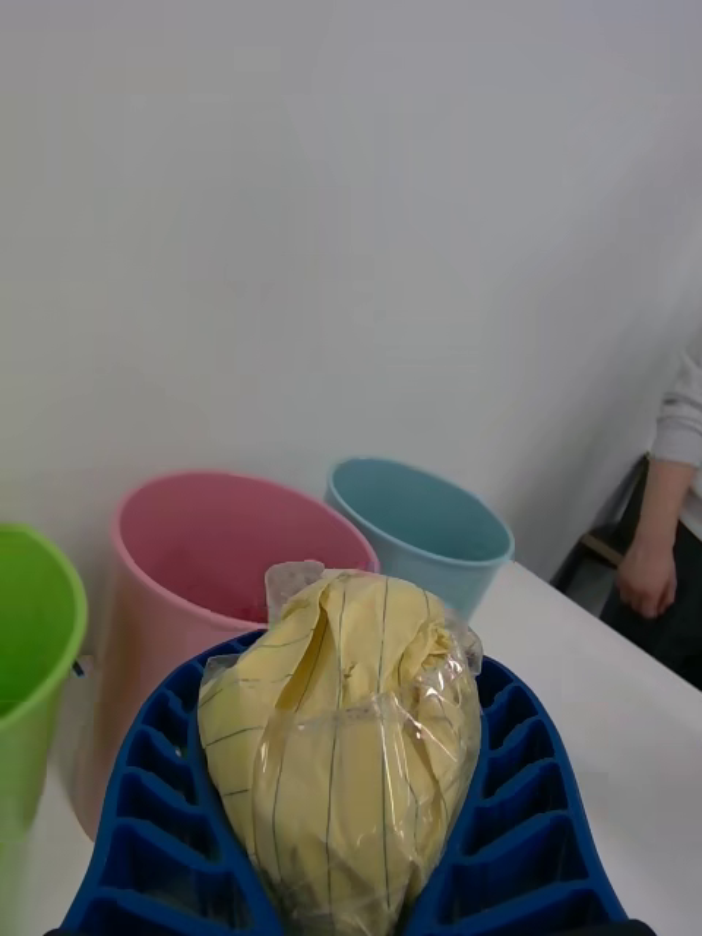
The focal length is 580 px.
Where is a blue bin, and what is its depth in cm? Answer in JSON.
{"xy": [424, 534], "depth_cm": 54.7}
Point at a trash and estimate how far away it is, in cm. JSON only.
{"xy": [344, 753], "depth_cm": 8.2}
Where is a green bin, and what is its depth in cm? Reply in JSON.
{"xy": [29, 658], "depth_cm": 30.0}
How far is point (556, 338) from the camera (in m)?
0.801
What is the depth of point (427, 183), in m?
0.506
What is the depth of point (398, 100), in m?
0.444
